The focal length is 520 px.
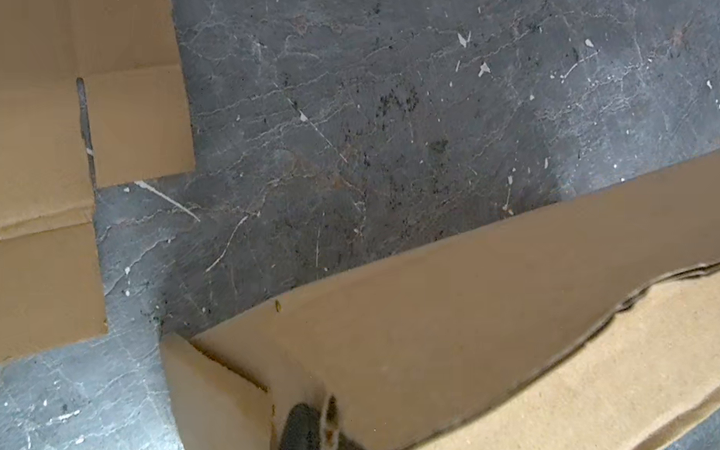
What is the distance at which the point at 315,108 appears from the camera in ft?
0.94

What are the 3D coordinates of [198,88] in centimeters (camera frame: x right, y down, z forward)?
(-8.3, -6.5, 25.3)

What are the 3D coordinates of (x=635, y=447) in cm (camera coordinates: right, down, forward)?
(7.7, 5.6, 16.3)

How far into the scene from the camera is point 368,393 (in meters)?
0.09

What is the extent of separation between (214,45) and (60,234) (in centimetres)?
11.1

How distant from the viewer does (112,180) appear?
0.23 meters

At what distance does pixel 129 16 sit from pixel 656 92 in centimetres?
41.6

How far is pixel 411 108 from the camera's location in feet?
1.05

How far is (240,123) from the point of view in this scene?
26.6 centimetres

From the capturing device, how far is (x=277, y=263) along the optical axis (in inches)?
11.04

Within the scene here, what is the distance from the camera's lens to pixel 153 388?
25.3cm

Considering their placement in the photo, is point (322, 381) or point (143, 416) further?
point (143, 416)

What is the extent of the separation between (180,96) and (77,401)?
0.14 meters

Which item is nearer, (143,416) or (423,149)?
(143,416)

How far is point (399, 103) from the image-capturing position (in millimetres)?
315

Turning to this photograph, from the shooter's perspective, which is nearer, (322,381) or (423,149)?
(322,381)

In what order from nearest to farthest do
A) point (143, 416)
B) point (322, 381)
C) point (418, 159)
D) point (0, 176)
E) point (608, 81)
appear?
point (322, 381), point (0, 176), point (143, 416), point (418, 159), point (608, 81)

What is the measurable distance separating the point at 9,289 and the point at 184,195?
8.1 cm

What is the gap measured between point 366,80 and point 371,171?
50 mm

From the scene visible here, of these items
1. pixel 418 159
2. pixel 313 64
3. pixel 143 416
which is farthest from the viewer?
pixel 418 159

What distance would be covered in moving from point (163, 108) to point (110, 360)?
0.11m

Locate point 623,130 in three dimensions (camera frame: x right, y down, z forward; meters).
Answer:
(0.207, -0.073, 0.421)

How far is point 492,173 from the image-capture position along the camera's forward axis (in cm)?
35.4
